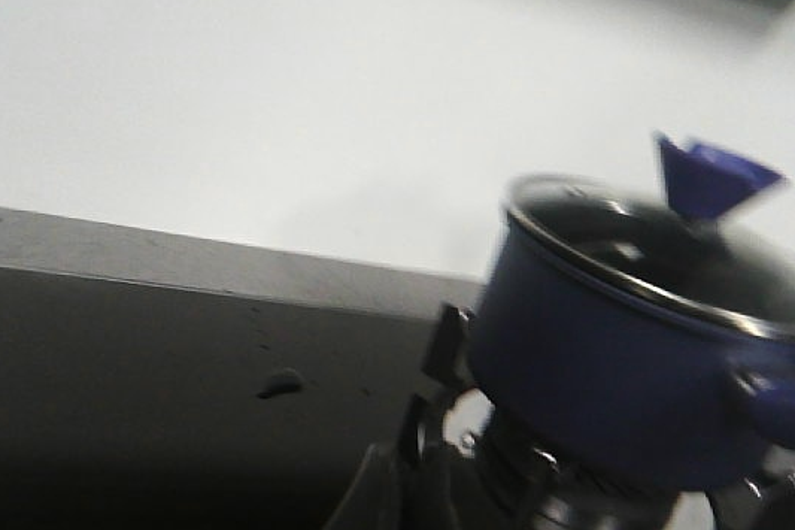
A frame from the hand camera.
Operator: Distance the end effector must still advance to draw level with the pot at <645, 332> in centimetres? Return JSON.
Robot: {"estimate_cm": 15.7}
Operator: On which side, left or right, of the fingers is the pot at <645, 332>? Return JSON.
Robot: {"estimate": "right"}
